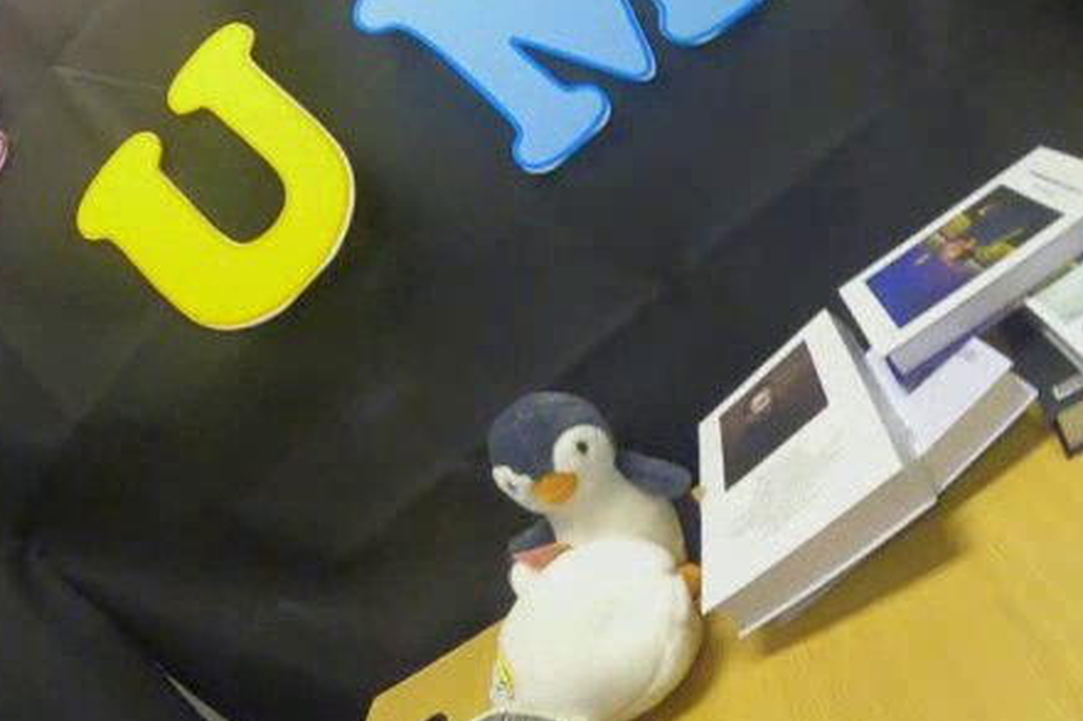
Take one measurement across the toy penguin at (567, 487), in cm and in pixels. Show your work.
Physical size ≈ 15.0 cm
Opposite edges: (502, 490), (689, 482)
Size in the image = sqrt((689 - 502)^2 + (490 - 482)^2) = 187 px
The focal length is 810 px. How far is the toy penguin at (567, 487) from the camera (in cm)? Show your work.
Depth = focal length * physical size / size in the image = 810 * 15.0 / 187 = 65.0 cm
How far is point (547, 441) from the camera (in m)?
0.625
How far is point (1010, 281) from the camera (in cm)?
45.9
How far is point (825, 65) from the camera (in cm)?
63.4
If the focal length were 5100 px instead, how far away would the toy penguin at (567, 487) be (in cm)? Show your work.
Depth = focal length * physical size / size in the image = 5100 * 15.0 / 187 = 409.1 cm
